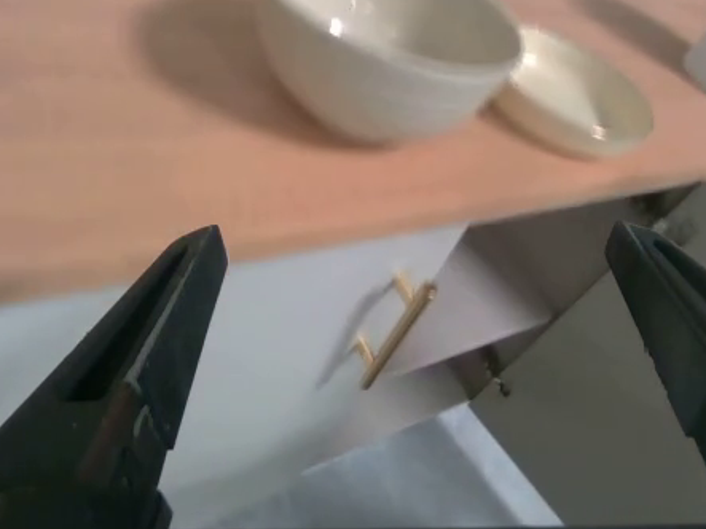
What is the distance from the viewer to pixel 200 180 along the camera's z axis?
0.213 metres

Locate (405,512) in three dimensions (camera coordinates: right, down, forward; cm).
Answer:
(9.6, 44.8, 93.4)

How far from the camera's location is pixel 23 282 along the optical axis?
0.534 ft

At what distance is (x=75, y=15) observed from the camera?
10.58 inches

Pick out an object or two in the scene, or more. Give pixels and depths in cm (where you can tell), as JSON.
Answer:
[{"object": "cream ribbed bowl", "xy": [389, 50]}, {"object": "gold handle", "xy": [400, 335]}, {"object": "shallow cream plate", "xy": [572, 90], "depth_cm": 42.2}]

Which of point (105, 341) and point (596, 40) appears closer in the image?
point (105, 341)

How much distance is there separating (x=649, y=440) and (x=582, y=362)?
5.25 inches

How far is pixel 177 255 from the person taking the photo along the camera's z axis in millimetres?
114

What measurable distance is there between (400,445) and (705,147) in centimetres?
75.3

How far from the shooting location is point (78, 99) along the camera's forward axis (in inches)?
8.84

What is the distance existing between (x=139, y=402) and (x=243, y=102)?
0.675 ft

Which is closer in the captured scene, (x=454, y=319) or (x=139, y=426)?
(x=139, y=426)

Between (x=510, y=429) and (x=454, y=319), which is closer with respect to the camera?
(x=454, y=319)

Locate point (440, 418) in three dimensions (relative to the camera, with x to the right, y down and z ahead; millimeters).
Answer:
(181, 315, 1057)

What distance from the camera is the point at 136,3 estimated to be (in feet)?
0.971

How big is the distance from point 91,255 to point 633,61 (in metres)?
0.582

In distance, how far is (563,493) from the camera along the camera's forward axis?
33.44 inches

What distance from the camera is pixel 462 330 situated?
2.268ft
